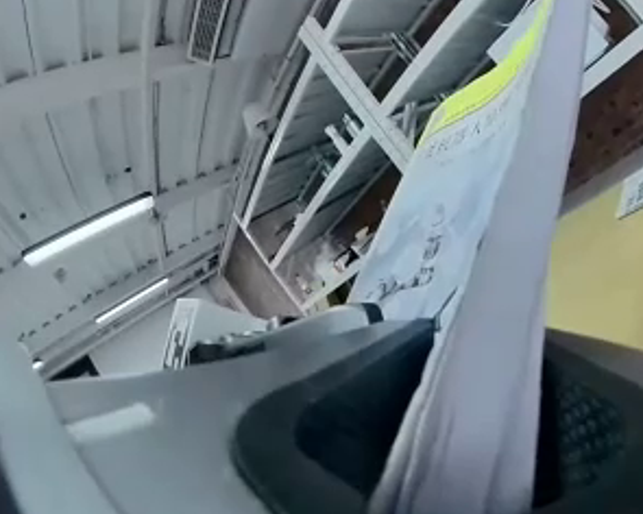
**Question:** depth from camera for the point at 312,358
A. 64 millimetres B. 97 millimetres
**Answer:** B

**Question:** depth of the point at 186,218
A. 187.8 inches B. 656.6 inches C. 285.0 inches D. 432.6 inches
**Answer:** A

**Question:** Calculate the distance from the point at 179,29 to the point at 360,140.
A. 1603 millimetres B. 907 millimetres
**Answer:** A

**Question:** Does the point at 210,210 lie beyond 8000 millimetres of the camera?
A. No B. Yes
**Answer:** A

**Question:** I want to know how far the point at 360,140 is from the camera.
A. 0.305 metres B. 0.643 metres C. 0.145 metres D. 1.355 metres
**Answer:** D

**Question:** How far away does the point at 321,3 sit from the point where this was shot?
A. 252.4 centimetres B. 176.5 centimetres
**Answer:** B

